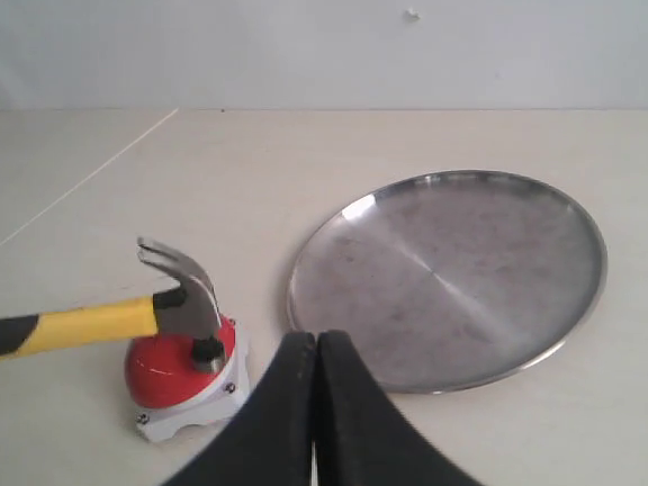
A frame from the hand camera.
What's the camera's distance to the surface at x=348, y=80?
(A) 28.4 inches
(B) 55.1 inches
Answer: A
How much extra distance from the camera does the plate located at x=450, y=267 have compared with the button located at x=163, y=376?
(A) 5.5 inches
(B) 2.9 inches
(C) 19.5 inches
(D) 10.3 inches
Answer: B
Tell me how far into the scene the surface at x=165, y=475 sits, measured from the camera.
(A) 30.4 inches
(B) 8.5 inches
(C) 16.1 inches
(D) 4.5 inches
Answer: C
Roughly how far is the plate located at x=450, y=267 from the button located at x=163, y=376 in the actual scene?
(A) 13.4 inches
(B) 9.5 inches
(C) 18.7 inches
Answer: B
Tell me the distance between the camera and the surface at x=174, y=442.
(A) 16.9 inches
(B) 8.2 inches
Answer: A
